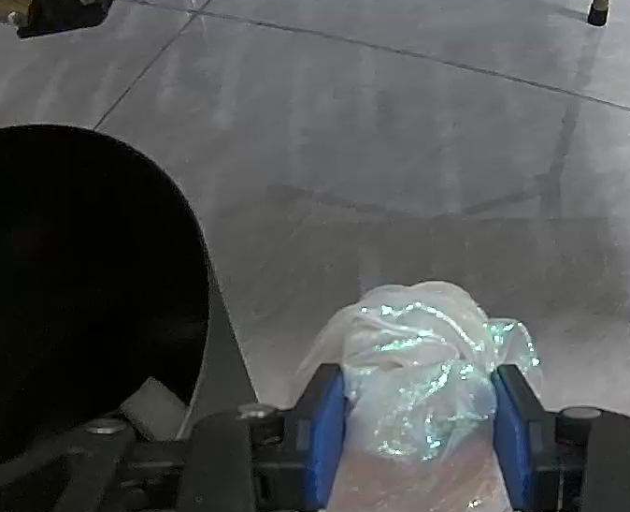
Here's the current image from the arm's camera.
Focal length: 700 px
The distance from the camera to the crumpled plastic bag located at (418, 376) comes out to 5.3 inches.
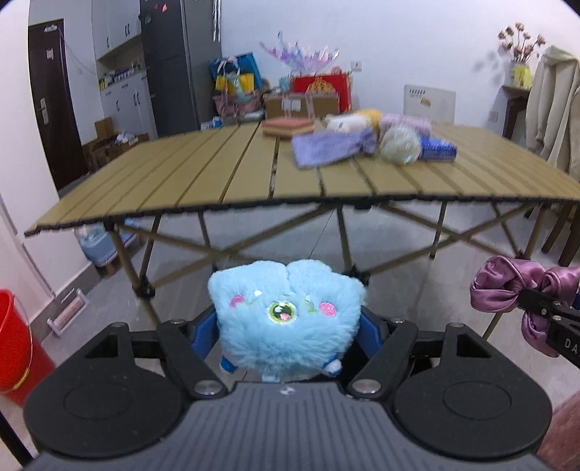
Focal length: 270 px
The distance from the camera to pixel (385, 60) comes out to 66.3 inches.
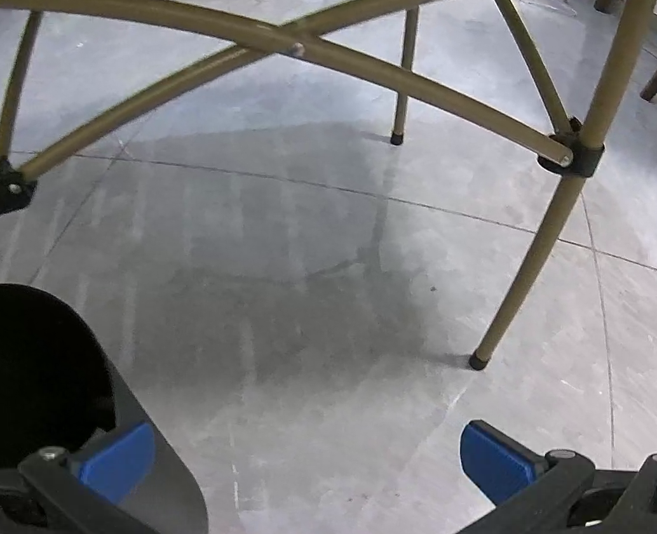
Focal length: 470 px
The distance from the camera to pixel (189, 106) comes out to 33.2 inches.
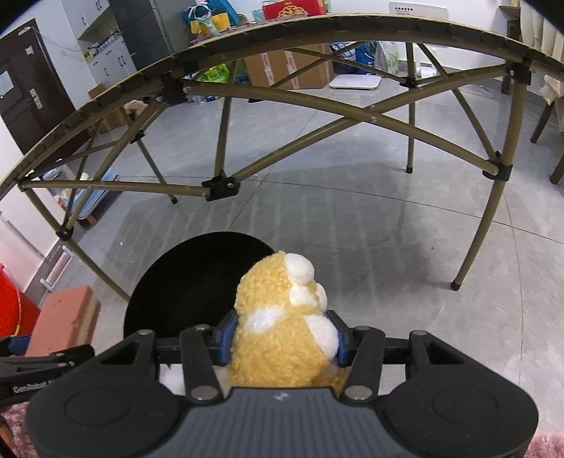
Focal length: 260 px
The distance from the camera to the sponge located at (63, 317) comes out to 7.0 inches.
